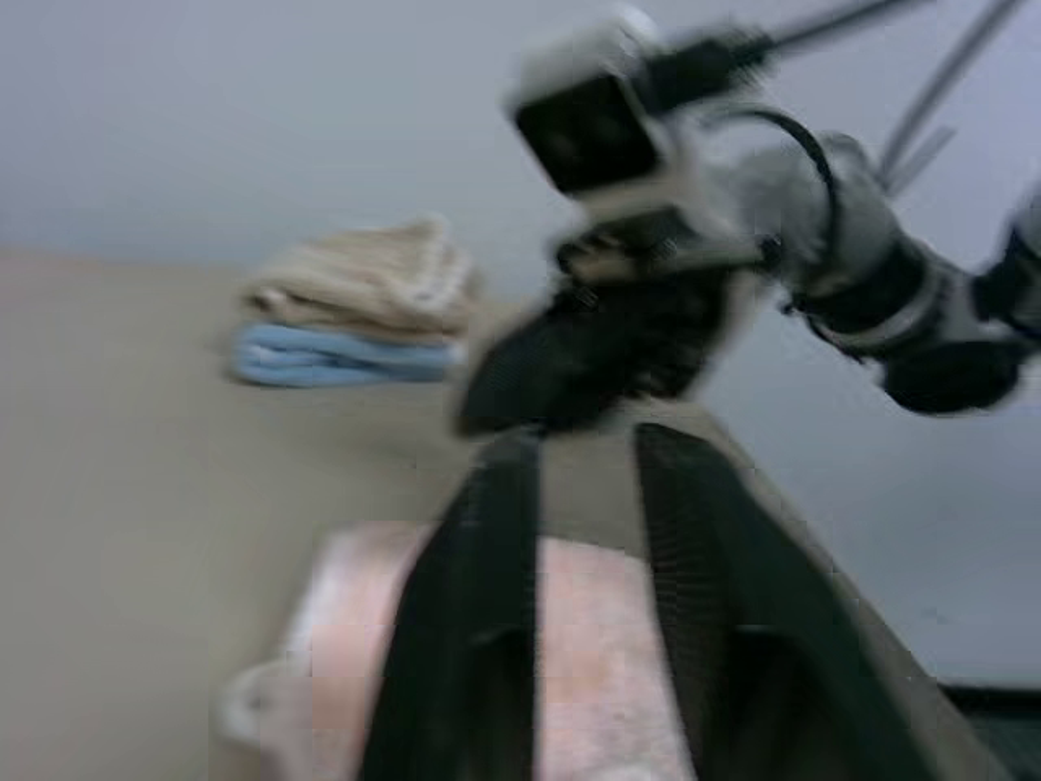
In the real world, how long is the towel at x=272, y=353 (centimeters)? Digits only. 13.6
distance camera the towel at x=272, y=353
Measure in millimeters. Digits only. 404
